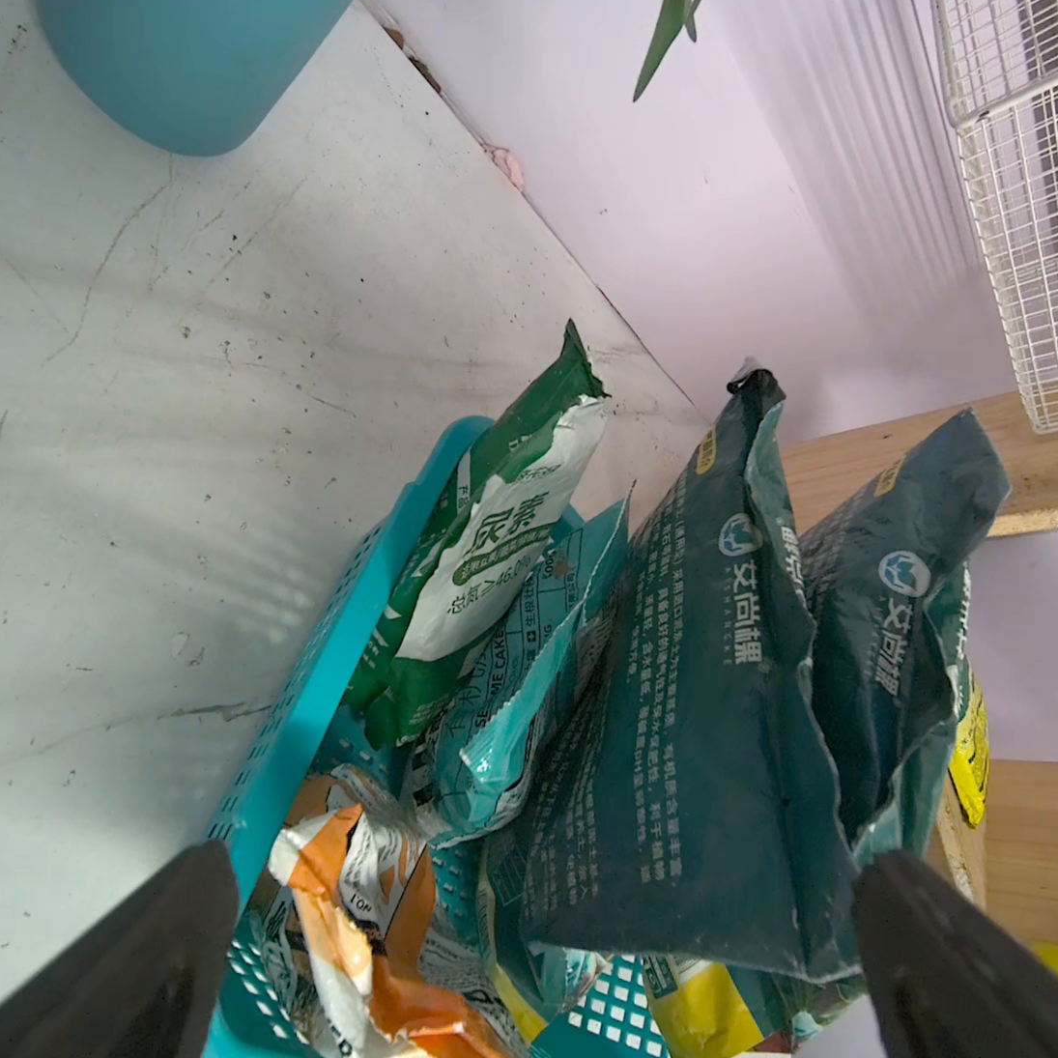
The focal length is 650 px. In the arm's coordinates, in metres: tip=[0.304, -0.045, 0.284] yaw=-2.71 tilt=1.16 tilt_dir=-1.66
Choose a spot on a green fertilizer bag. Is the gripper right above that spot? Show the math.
Green fertilizer bag: pixel (407, 667)
Spot straight below the gripper: (38, 868)
Offset right in the image ~ 0.089 m
Offset up in the image ~ 0.073 m
Image right, in the arm's axes = (cos(yaw), sin(yaw)) = (cos(-2.71), sin(-2.71)) = (-0.908, -0.418)
Image up, in the arm's axes = (-sin(yaw), cos(yaw)) = (0.418, -0.908)
Move = offset right * image right + offset up * image up = 0.089 * (-0.908, -0.418) + 0.073 * (0.418, -0.908) = (-0.050, -0.103) m
Target = tip + move = (0.304, -0.045) + (-0.050, -0.103) = (0.254, -0.148) m
Distance to move = sqrt((-0.050)**2 + (-0.103)**2) = 0.114 m
Lined up (within 0.02 m)? 0.114 >= 0.02, so no
